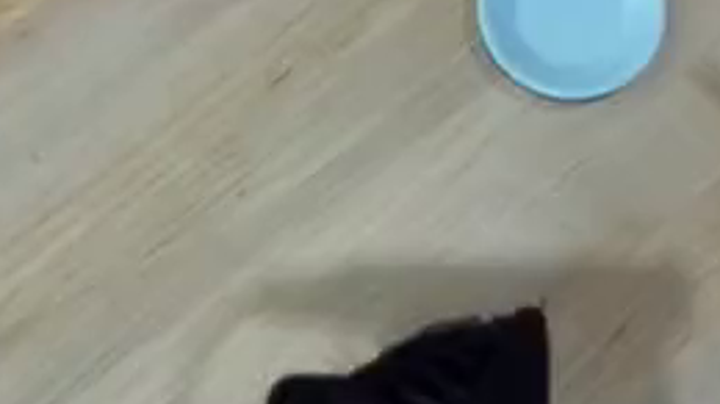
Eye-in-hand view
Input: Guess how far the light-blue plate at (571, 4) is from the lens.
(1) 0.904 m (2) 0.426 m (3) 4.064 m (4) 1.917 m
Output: 2
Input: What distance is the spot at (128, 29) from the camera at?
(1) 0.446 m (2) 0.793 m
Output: 1
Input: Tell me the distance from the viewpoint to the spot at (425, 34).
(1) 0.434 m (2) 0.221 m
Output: 1
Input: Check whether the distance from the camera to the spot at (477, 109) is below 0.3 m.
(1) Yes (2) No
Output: 2
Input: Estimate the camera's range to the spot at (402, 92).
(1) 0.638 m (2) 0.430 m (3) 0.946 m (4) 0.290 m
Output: 2
